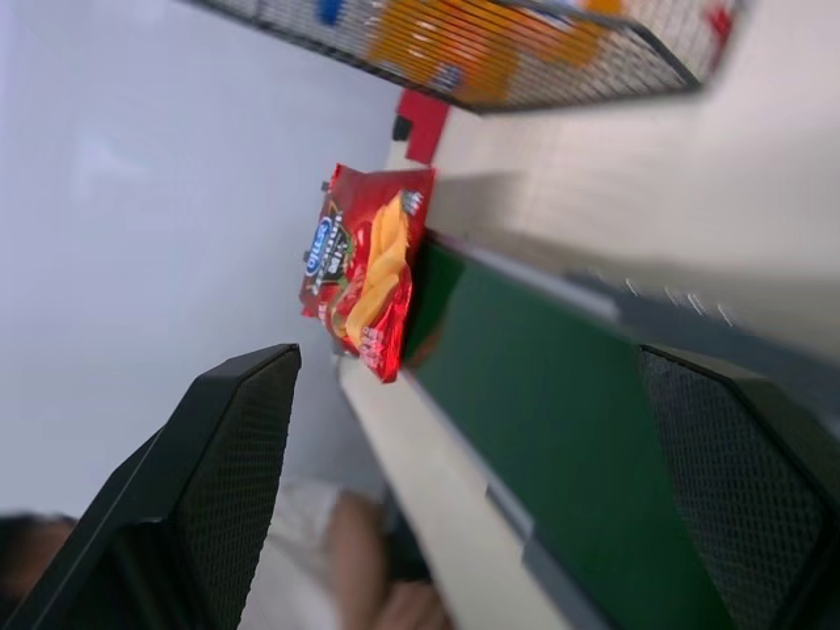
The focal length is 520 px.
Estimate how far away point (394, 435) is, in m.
0.56
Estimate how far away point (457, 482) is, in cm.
40.1
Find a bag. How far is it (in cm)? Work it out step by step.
Location: (364, 268)
Edge pixels: (345, 351), (377, 173)
Size in the image = sqrt((377 - 345)^2 + (351 - 173)^2) = 181 px
Actual size: about 13.8 cm
Distance from the camera = focal length * actual size / size in the image = 520 * 13.8 / 181 = 39.6 cm
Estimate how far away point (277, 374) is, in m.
0.09
